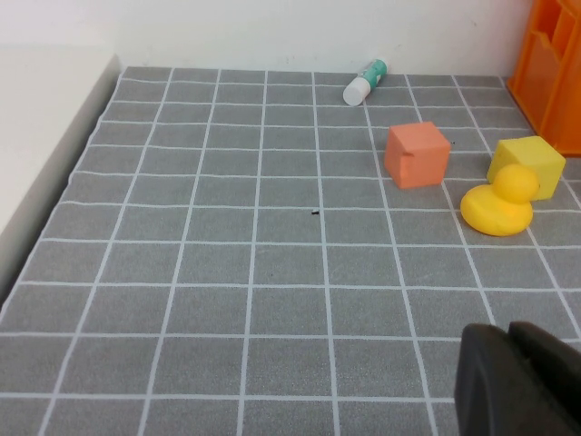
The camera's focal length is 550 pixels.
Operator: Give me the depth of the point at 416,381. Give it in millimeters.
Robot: It's roughly 298 millimeters from the lens.
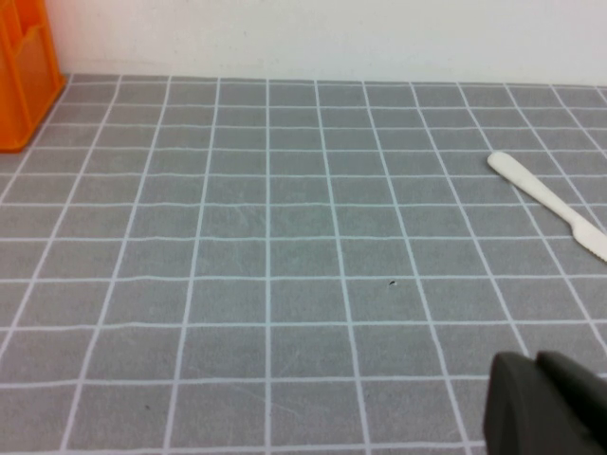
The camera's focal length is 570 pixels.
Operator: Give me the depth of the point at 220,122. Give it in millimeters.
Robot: It's roughly 532 millimeters from the lens.
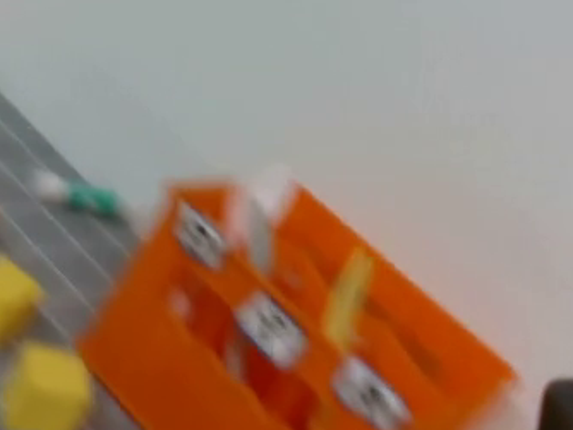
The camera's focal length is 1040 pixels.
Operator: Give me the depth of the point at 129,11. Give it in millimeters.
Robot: It's roughly 784 millimeters from the lens.
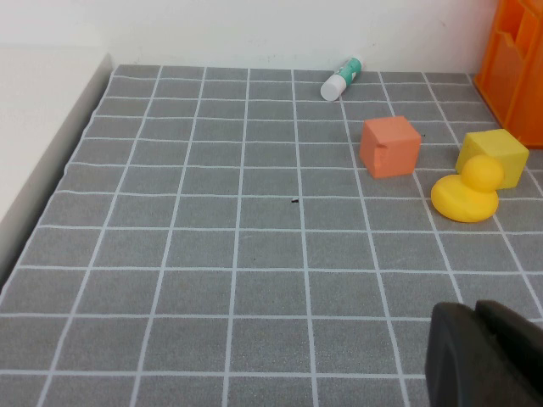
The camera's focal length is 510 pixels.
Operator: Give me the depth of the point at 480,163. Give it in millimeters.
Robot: It's roughly 383 millimeters from the lens.
